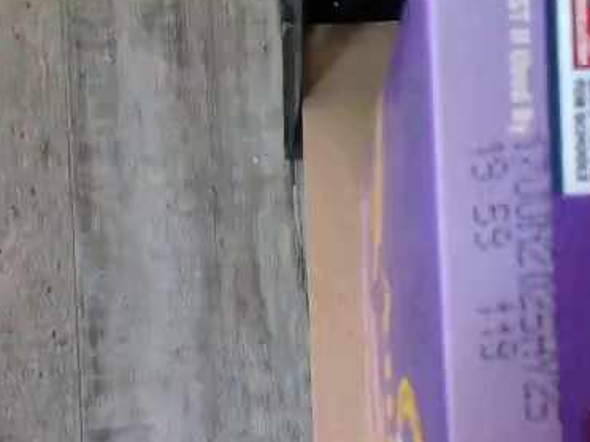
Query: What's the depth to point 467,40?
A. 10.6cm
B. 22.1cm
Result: A. 10.6cm
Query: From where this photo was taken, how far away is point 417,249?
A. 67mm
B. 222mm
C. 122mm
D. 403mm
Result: C. 122mm
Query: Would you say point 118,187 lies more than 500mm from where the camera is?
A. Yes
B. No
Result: B. No
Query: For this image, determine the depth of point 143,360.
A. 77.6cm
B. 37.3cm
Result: B. 37.3cm
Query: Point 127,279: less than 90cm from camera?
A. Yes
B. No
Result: A. Yes
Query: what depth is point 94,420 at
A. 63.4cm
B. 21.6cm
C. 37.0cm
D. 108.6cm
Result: C. 37.0cm
